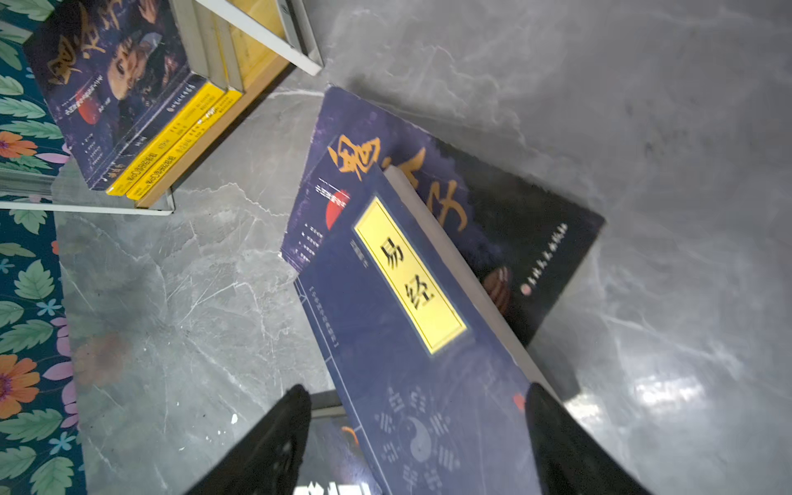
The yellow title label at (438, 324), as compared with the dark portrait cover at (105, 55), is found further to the right in the image.
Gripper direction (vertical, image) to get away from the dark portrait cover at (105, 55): down.
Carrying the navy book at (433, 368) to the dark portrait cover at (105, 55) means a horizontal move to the left in the frame.
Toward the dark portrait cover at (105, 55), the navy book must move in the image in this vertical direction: up.
